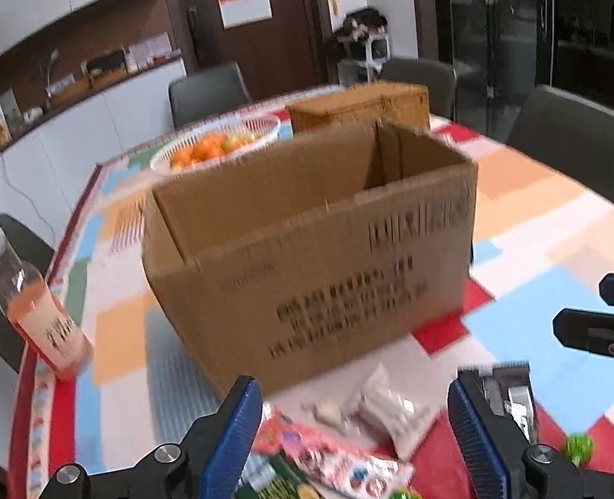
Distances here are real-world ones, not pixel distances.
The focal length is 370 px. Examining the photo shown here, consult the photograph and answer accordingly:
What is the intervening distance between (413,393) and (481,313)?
11.0 cm

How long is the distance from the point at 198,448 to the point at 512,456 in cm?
7.6

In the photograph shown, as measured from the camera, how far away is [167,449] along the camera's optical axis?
0.074 metres

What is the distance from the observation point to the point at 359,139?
1.158 feet

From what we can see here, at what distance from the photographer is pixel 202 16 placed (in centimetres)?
197.1

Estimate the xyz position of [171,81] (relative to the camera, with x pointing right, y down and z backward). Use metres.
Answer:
(-0.683, -0.833, -1.599)

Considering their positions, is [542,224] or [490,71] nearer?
[542,224]

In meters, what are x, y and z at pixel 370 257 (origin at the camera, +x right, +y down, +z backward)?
(0.042, 0.005, -0.243)

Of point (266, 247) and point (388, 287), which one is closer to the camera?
point (266, 247)

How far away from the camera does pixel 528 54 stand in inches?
49.17

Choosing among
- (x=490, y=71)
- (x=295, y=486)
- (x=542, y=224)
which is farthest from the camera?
(x=490, y=71)

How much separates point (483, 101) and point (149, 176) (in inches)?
65.76

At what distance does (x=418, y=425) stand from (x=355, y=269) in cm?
11.9

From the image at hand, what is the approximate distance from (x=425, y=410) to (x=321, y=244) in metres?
0.141

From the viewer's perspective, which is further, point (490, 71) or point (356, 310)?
point (490, 71)

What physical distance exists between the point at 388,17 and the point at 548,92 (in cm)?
176.6

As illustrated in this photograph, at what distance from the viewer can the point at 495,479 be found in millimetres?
62

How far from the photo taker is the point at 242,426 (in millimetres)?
95

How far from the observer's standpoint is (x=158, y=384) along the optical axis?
0.324m

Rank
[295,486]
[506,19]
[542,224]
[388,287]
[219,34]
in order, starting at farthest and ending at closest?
[219,34] → [506,19] → [542,224] → [388,287] → [295,486]

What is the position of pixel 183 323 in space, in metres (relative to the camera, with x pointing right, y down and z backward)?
(-0.079, 0.045, -0.220)

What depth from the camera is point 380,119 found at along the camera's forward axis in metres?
0.344

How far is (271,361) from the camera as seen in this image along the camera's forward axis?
0.265m
